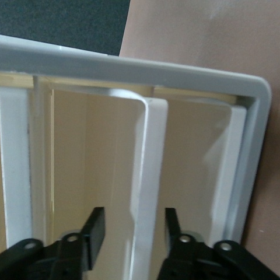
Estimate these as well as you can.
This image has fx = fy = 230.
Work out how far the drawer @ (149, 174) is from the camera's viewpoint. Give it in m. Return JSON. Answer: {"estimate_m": 0.131}
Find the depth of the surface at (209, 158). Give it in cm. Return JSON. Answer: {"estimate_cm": 17.9}
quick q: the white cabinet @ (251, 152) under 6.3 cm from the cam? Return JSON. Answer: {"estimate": false}
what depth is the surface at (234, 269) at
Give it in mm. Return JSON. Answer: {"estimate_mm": 94}
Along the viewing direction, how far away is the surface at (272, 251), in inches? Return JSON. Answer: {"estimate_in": 6.0}
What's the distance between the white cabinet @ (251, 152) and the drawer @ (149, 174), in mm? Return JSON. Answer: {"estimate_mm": 79}
